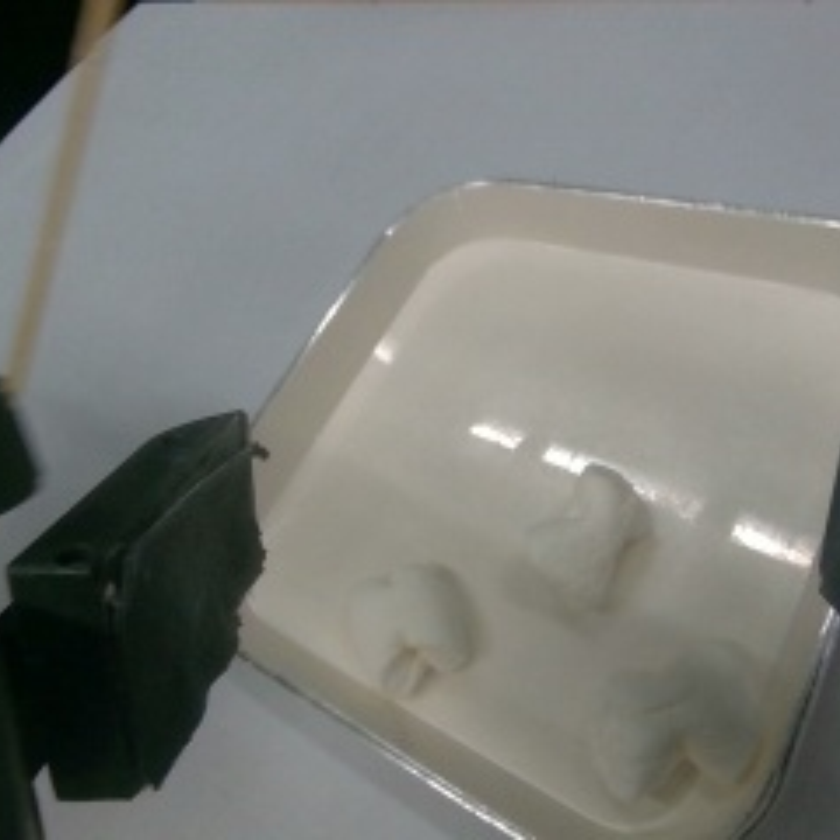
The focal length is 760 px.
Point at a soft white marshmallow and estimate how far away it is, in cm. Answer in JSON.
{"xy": [407, 603], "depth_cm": 16.8}
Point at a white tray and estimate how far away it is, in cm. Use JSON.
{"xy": [572, 327], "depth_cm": 21.1}
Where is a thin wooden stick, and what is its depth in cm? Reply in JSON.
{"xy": [26, 344], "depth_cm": 31.0}
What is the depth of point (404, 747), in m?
0.16
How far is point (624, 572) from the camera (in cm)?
16.9
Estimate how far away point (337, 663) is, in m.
0.18
